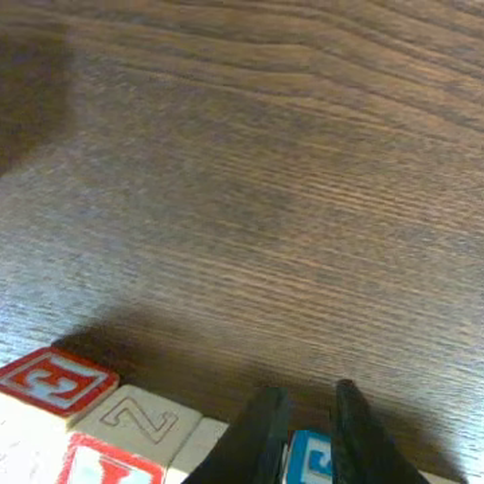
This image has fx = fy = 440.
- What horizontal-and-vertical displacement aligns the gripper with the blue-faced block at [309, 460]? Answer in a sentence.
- Move the gripper 1 millimeter to the right and 45 millimeters down.
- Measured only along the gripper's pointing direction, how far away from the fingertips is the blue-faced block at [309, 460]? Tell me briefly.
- Approx. 21 millimeters.
